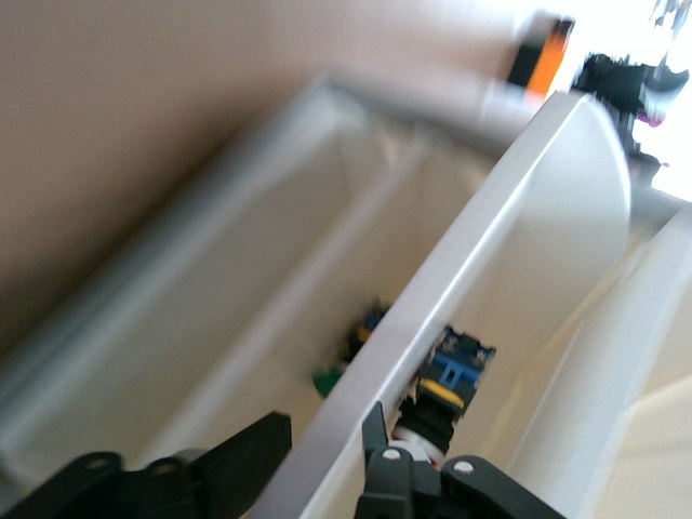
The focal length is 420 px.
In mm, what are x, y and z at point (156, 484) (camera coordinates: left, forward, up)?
(49, 105, -56)

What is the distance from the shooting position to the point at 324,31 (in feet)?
0.858

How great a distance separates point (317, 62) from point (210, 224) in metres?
0.128

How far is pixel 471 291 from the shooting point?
0.745ft

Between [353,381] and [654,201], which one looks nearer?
[353,381]

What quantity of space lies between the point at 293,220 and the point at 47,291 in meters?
0.147

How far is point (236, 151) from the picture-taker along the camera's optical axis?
0.247m

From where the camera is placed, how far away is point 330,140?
0.280m

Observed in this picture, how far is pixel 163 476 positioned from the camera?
0.108m

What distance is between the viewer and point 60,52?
152mm

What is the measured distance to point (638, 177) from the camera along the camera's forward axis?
0.229 meters

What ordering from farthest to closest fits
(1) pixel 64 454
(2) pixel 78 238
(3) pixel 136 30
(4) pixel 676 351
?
(4) pixel 676 351, (1) pixel 64 454, (2) pixel 78 238, (3) pixel 136 30

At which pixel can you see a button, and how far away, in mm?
[449, 373], 183 mm

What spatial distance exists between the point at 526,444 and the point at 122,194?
0.241 m

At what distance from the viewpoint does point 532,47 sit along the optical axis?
0.626m

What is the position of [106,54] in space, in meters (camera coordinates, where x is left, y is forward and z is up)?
(0.096, 0.165, 0.083)

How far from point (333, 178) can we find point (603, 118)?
17.2 cm

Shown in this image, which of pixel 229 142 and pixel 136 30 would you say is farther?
pixel 229 142
